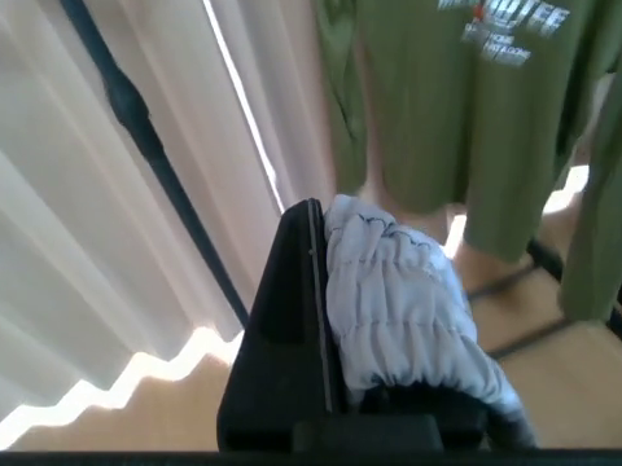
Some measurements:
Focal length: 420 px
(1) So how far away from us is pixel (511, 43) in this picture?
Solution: 48.6 cm
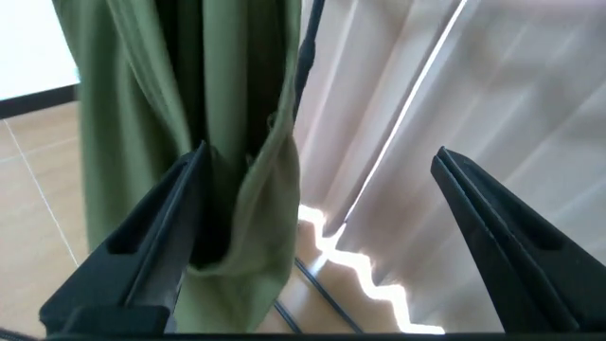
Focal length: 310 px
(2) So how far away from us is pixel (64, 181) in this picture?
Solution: 118.2 cm
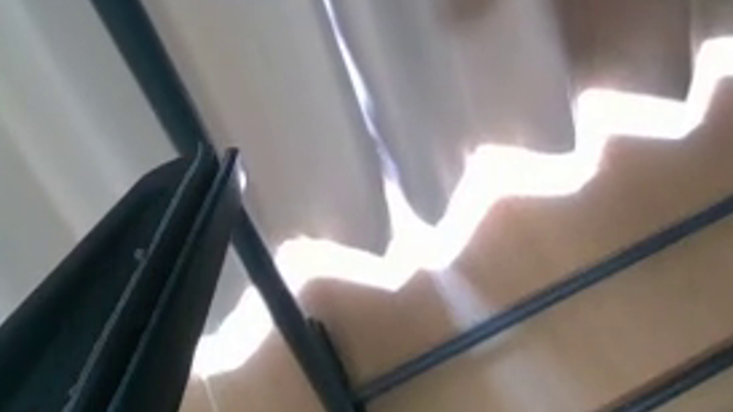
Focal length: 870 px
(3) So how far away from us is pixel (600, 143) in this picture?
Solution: 106.3 cm
